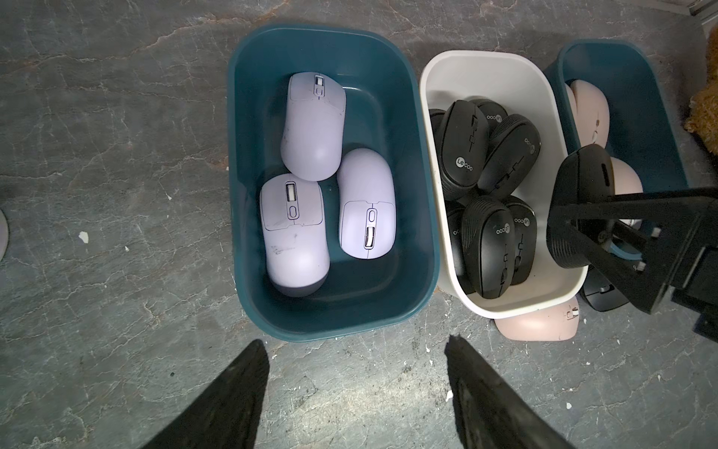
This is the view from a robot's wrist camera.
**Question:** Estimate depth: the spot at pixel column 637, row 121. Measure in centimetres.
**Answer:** About 34.0 cm

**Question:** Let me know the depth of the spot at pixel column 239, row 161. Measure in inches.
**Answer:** About 7.9 in

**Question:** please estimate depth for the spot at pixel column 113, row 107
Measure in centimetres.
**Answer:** About 23.7 cm

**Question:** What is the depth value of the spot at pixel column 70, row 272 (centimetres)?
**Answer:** About 21.4 cm

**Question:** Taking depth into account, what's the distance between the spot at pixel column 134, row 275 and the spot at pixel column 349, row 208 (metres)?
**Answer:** About 0.199 m

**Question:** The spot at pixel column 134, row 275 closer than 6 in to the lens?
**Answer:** No

